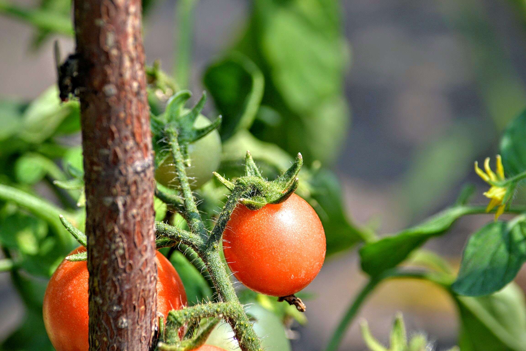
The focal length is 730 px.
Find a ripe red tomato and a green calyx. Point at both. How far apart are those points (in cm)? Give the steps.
Ripe red tomato: at (275, 246), depth ≈ 18.1 cm
Green calyx: at (261, 186), depth ≈ 17.6 cm
Difference across the image ≈ 1.5 cm
Depth difference = 18.1 − 17.6 = 0.5 cm
Straight-line distance = √(difference across the image² + depth difference²) = √(1.5² + 0.5²) = 1.6 cm
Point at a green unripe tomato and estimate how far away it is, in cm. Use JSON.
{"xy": [198, 159], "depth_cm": 22.0}
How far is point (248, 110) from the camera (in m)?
0.259
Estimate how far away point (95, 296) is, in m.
0.163
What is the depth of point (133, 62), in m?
0.153
